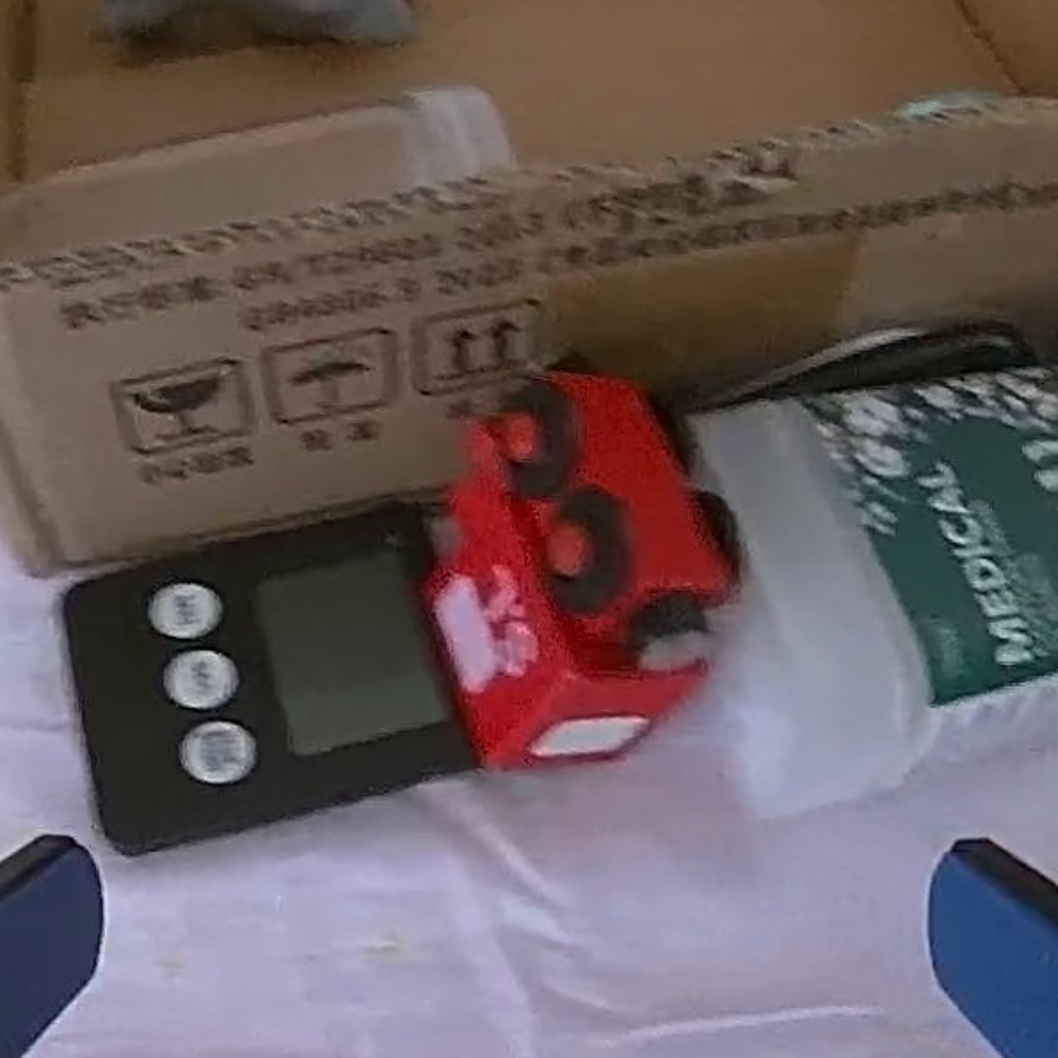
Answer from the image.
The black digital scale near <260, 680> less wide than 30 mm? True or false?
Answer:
False.
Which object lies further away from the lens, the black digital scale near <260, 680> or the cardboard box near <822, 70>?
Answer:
The cardboard box.
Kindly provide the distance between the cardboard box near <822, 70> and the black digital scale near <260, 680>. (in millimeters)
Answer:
198 mm.
